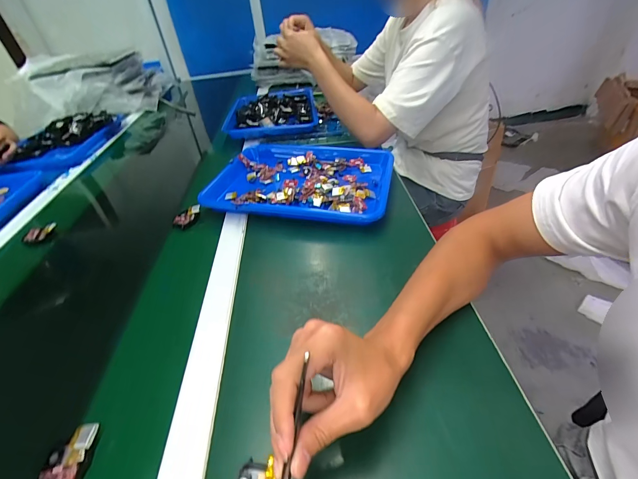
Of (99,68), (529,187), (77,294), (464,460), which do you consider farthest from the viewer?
(77,294)

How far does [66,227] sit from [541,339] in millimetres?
2571

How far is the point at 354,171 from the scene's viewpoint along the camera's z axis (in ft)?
2.183

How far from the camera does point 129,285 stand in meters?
2.317

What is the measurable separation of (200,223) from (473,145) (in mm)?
716

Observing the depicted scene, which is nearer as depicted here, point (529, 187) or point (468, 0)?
point (468, 0)

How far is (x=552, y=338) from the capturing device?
3.607 ft

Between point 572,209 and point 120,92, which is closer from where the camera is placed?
point 572,209

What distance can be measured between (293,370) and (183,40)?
6.852 ft

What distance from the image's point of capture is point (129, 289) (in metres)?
2.311

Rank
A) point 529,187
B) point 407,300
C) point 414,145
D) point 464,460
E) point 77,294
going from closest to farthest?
point 464,460 → point 407,300 → point 414,145 → point 529,187 → point 77,294

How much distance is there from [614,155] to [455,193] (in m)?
0.655

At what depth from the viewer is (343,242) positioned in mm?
519

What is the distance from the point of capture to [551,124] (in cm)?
222.8

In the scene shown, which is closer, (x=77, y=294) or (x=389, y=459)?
(x=389, y=459)

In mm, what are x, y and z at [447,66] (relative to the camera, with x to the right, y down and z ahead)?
(272, -365, 684)

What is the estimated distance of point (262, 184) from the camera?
640mm

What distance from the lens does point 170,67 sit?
1.483 metres

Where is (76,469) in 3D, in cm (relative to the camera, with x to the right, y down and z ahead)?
(-21.4, 20.3, 28.6)

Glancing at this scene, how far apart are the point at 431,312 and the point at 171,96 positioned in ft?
5.115

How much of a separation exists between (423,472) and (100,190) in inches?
93.50

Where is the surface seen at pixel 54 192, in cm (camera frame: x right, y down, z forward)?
(-60.1, -10.7, 73.4)

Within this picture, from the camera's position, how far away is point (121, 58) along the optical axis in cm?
112.6
